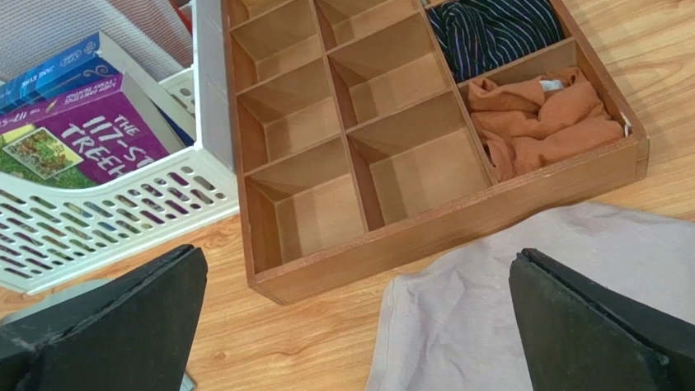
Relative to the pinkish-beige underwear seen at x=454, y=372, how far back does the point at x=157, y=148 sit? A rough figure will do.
9 cm

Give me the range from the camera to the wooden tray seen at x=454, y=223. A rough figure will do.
33 cm

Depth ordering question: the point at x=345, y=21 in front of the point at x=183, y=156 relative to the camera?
nope

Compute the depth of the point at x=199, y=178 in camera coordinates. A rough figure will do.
41 cm

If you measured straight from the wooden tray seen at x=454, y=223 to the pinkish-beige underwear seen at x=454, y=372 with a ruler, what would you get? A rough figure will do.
9 cm

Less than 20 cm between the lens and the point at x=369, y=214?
nope

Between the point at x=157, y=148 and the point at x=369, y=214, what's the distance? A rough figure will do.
17 cm

